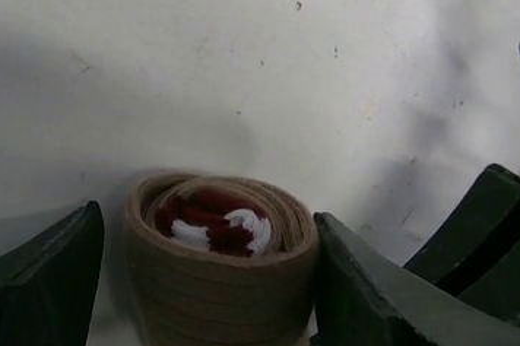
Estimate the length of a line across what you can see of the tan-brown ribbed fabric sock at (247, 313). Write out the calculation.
Real size ≈ 4.0 cm
Edges: (139, 313), (308, 313)
Size in the image = 308 − 139 = 169 px
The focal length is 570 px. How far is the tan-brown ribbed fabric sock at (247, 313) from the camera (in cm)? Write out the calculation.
Distance = focal length × real size / size in the image = 570 × 4.0 / 169 = 13.5 cm
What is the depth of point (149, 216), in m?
0.14
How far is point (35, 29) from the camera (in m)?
0.13
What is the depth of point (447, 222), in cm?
19.7
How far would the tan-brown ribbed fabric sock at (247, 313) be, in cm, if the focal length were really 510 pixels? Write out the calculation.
Distance = focal length × real size / size in the image = 510 × 4.0 / 169 = 12.1 cm
